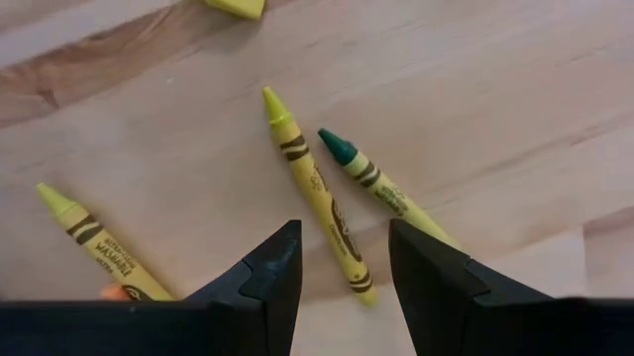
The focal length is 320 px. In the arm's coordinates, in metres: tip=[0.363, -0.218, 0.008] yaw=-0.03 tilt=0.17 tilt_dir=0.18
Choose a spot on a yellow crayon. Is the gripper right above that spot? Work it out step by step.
Yellow crayon: at (322, 193)
Going straight down, the gripper lands at: (342, 224)
Offset right in the picture ≈ -0.007 m
Offset up in the picture ≈ 0.013 m
Picture right, in the arm's axes = (cos(yaw), sin(yaw)) = (cos(-0.03), sin(-0.03)) = (1.000, -0.030)
Picture up, in the arm's axes = (-sin(yaw), cos(yaw)) = (0.030, 1.000)
Move = offset right * picture right + offset up * picture up = -0.007 * (1.000, -0.030) + 0.013 * (0.030, 1.000) = (-0.007, 0.013) m
Target = tip + move = (0.363, -0.218) + (-0.007, 0.013) = (0.356, -0.205) m
Length of the move = sqrt((-0.007)^2 + 0.013^2) = 0.015 m
Lined up (within 0.02 m)? 0.015 < 0.02, so yes
